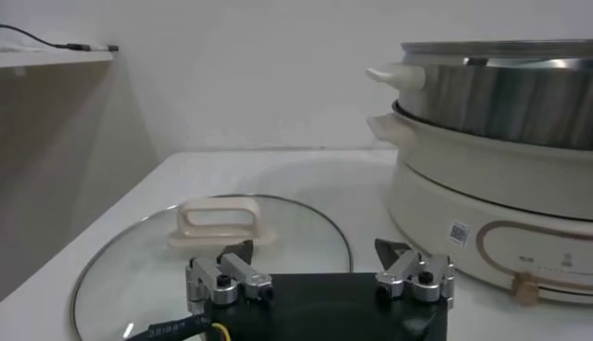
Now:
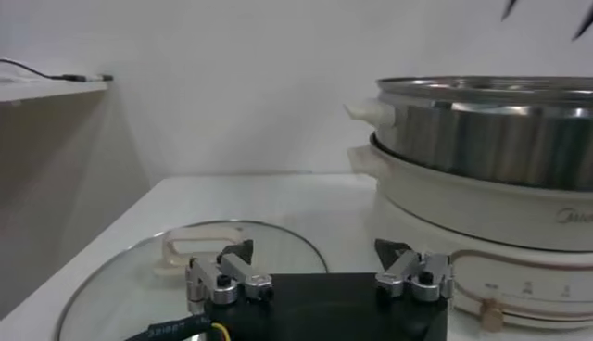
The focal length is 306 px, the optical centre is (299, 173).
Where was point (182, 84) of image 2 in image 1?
[191, 55]
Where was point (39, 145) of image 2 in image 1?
[47, 120]
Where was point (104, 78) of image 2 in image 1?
[109, 48]
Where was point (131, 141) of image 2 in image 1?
[139, 115]
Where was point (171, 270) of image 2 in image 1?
[187, 241]
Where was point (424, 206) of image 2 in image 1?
[453, 174]
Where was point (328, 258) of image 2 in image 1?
[347, 232]
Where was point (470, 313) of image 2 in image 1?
[501, 288]
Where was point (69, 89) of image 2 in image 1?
[73, 58]
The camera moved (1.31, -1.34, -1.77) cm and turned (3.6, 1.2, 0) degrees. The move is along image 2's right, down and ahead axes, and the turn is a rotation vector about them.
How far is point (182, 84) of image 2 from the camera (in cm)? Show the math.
Match in image 1: (191, 55)
Lens distortion: small
With the camera's turn undone = (191, 55) rotated by (-3.6, -1.2, 0) degrees = (186, 76)
Parallax in y = 76 - 84 = -8 px, too small to triangulate
Depth by eye ≈ 62.7 cm
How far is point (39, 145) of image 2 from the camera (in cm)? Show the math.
Match in image 1: (47, 120)
Lens distortion: small
With the camera's turn undone = (47, 120) rotated by (-3.6, -1.2, 0) degrees = (38, 139)
Parallax in y = 139 - 145 = -6 px, too small to triangulate
Depth by eye ≈ 65.8 cm
